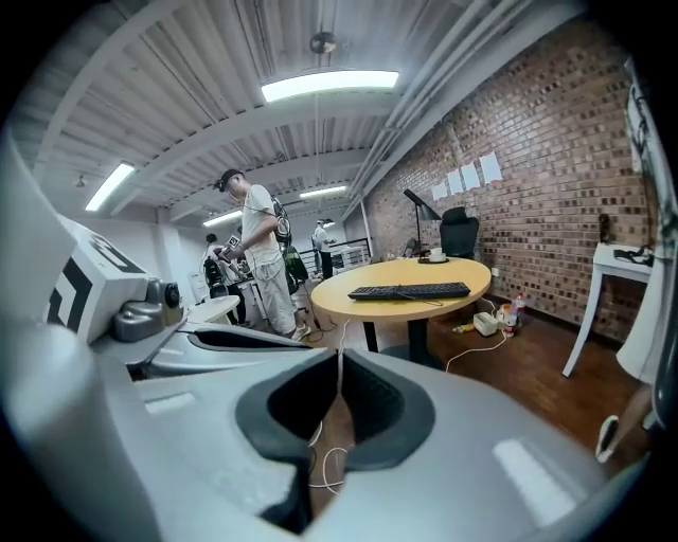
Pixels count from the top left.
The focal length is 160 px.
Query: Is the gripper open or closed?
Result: Partly open
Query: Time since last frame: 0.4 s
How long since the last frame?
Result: It has been 0.4 s since the last frame.
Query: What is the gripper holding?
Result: The gripper isn't holding anything.
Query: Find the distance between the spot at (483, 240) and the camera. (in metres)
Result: ~1.51 m
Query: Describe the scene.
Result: A room with a brick wall, a dark wooden floor and bright ceiling lights is seen past a grey gripper. A round yellow table holds a black keyboard, a desk lamp and a white cup. Several people stand in the background, and cables and other items lie on the floor.
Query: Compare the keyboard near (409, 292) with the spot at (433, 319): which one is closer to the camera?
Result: the keyboard near (409, 292)
